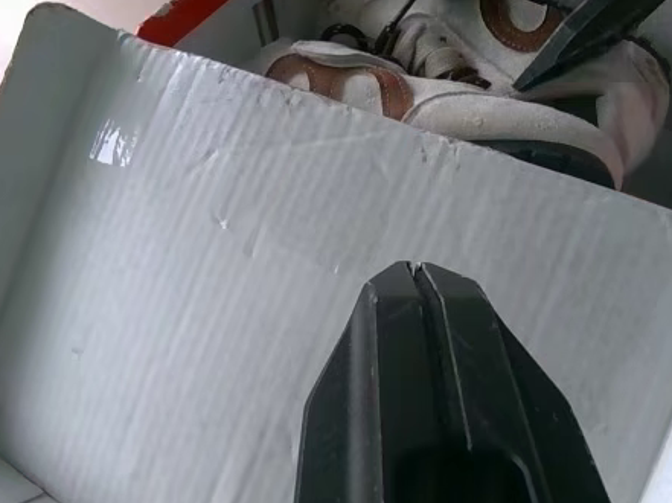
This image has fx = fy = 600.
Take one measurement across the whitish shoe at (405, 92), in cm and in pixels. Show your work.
Physical span ≈ 14.1 cm
Endpoints: (263, 49), (620, 159)
Span in the image = sqrt((620 - 263)^2 + (159 - 49)^2) = 374 px
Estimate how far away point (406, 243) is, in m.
0.144
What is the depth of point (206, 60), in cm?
16.3
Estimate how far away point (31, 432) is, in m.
0.167
